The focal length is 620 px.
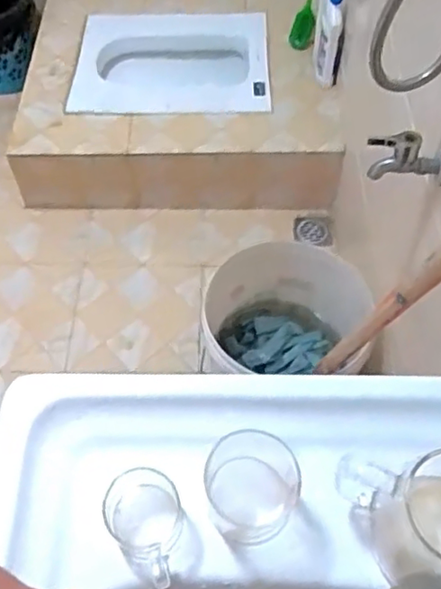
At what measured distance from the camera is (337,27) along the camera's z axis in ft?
4.84

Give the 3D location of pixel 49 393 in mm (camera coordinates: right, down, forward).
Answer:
(-140, 81, 501)

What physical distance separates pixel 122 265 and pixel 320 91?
68.9cm

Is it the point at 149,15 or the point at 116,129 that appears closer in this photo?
the point at 116,129

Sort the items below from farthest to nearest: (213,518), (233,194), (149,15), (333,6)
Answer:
(149,15) → (233,194) → (333,6) → (213,518)

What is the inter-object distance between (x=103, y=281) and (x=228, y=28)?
85.5cm

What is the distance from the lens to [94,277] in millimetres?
1519

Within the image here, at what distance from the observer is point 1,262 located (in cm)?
160.8

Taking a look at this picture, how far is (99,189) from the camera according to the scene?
5.404ft

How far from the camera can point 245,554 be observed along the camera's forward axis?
0.47 m

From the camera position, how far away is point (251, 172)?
61.37 inches

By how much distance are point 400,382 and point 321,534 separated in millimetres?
134

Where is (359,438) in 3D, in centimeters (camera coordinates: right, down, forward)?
(11.1, 11.5, 50.4)

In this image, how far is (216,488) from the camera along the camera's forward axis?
0.49 m

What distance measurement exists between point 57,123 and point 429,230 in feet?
3.35

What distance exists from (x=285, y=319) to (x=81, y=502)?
2.935 ft

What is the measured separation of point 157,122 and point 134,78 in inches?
10.67

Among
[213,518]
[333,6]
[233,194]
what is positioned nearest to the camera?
[213,518]

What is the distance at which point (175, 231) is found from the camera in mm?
1637

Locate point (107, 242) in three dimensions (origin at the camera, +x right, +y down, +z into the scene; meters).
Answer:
(-0.302, -0.139, 1.637)

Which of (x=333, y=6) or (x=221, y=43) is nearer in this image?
(x=333, y=6)

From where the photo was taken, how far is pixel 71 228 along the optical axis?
5.491ft

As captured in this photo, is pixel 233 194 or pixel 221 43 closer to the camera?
pixel 233 194
